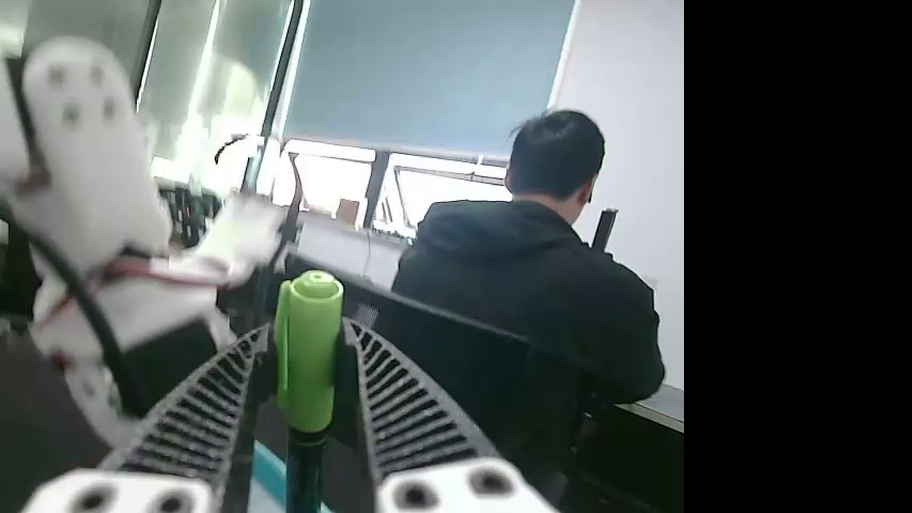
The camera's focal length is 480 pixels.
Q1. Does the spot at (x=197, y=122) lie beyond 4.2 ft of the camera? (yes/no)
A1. Yes.

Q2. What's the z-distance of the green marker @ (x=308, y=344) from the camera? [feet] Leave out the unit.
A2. 0.4

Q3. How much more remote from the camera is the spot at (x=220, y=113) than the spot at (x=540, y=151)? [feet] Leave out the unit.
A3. 7.6

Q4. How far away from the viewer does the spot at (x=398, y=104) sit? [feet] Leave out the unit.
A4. 9.0

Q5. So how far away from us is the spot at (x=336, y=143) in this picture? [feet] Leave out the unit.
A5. 9.7

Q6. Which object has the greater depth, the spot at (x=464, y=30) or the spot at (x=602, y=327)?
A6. spot at (x=464, y=30)

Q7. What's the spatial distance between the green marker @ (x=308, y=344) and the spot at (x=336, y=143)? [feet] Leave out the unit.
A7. 9.6

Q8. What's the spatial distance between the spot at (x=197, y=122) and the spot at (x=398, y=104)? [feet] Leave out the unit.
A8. 4.3

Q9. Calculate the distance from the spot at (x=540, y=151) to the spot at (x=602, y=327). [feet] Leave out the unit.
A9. 1.1

